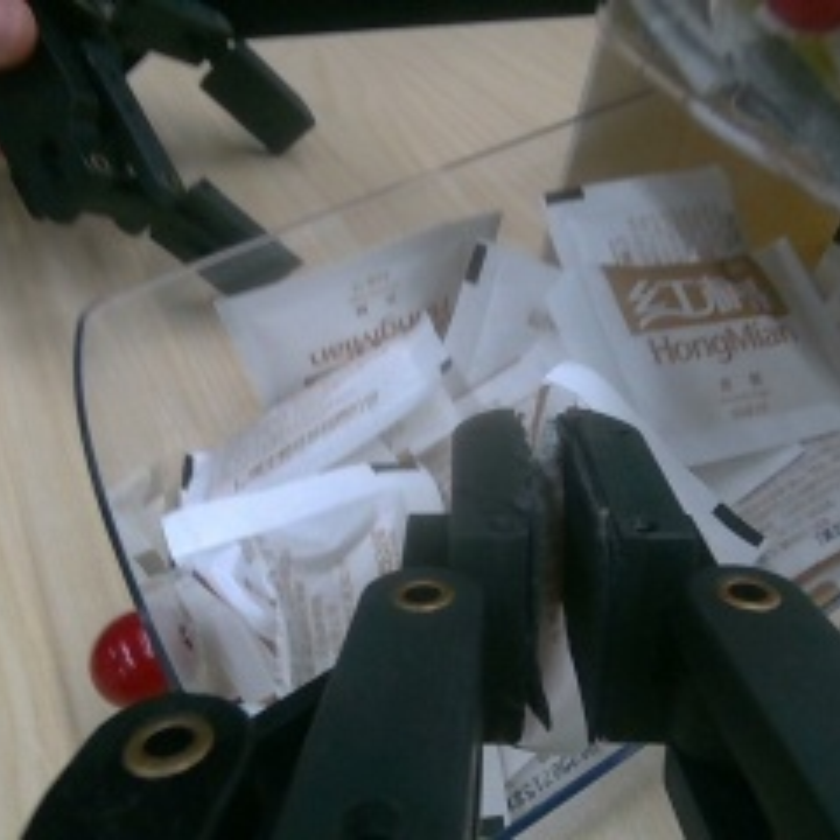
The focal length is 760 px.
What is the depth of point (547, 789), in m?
0.098
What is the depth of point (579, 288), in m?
0.160
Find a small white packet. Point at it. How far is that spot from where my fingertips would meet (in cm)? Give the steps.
Where the fingertips would meet: pixel (528, 463), depth ≈ 11.2 cm
Small white packet: pixel (652, 218), depth ≈ 18.4 cm
Ahead = object depth − fingertip depth = 18.4 − 11.2 = 7.2 cm
Right of the fingertips ≈ 3.6 cm
Down from the fingertips ≈ -5.5 cm
Distance = √(ahead² + right² + down²) = √(7.2² + 3.6² + (-5.5)²) = 9.7 cm
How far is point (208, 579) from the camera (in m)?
0.118
